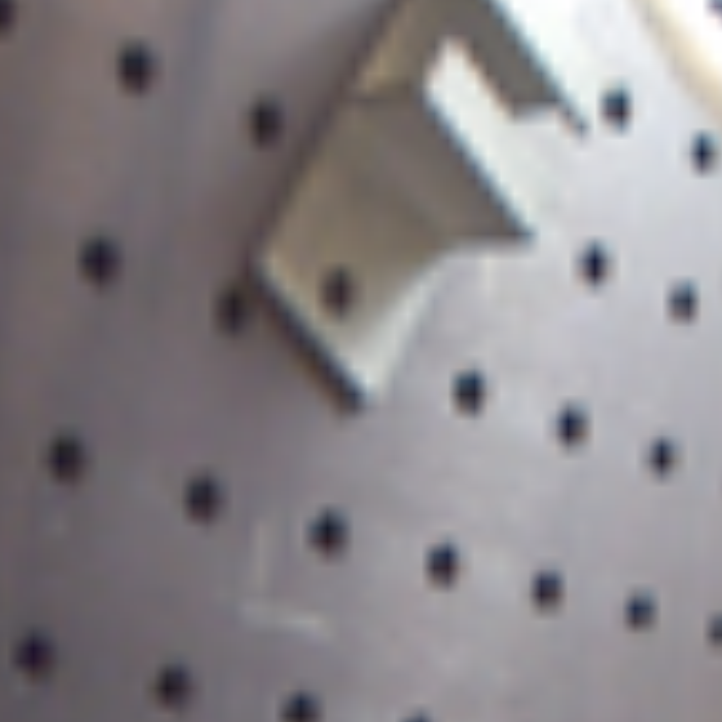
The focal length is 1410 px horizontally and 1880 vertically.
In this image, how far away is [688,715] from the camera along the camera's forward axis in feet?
0.968

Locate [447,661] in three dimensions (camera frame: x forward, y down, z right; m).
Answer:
(0.264, 0.043, 0.016)

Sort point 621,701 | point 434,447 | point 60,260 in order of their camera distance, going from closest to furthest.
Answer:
point 60,260
point 434,447
point 621,701

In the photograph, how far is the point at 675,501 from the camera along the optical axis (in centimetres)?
29.1

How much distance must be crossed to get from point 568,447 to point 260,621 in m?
0.070

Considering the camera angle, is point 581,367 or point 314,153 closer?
point 314,153

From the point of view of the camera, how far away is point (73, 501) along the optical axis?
22.8 cm

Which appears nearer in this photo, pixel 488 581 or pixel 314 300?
pixel 314 300

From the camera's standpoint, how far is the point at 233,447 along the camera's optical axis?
0.242 metres

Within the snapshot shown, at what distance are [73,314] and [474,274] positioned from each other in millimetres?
79

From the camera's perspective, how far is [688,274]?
29.2cm

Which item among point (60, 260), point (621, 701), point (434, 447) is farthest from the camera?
point (621, 701)

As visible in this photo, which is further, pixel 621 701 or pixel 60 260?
pixel 621 701

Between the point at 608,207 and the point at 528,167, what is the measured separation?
0.174 feet

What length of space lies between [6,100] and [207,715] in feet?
0.279

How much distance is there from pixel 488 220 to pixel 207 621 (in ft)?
0.232

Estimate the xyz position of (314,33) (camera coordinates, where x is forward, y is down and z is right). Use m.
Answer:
(0.246, -0.043, -0.008)

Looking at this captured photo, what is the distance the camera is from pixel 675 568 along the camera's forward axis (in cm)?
29.2

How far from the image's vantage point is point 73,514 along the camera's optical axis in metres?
0.228

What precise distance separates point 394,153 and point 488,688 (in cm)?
8.2

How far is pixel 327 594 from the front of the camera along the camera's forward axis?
25.1 centimetres

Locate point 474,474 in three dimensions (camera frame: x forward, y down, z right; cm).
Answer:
(26.6, 1.6, 2.1)

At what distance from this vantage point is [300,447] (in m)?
0.248
